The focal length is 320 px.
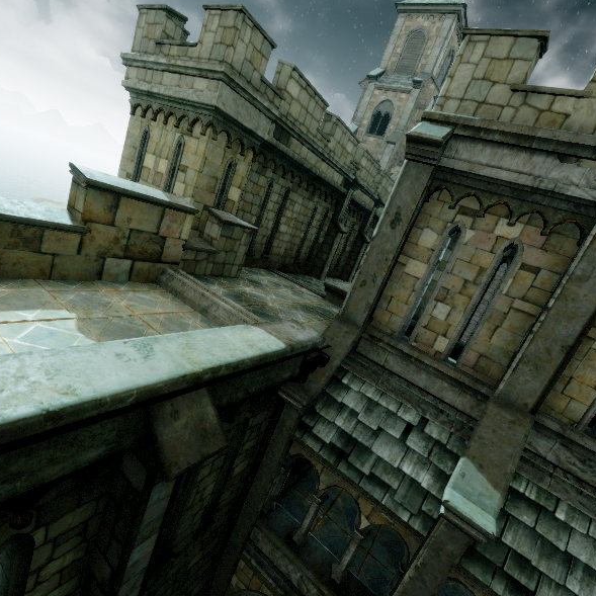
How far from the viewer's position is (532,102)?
5.45 m

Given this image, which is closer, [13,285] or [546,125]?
[13,285]

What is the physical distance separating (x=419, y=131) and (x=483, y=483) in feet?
19.4

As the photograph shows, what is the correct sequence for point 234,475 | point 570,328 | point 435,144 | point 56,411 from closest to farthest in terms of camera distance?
point 56,411 → point 570,328 → point 435,144 → point 234,475

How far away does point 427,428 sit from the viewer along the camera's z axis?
6.08 meters

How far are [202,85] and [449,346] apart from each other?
8.06 metres

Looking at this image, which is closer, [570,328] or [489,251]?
[570,328]

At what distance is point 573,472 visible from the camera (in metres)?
5.32

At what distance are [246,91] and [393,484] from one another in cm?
909

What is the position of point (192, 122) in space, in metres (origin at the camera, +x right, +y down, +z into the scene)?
(-2.67, -4.41, 8.24)

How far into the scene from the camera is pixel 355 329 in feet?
22.5

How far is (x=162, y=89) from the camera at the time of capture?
334 inches

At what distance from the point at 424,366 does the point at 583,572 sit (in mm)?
3522

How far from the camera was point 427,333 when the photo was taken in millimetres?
6479

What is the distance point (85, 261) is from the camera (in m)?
5.74

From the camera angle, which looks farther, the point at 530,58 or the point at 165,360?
the point at 530,58

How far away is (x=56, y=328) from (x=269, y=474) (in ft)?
15.8

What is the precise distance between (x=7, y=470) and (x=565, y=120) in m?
8.03

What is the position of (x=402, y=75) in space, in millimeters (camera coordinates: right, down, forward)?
(8985, -19202, 28592)

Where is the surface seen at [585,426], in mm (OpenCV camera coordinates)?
(4655, 2092, 5290)

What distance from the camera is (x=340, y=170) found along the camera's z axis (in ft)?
42.8

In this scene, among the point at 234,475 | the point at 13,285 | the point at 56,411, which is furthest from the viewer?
the point at 234,475

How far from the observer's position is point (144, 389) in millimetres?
2807
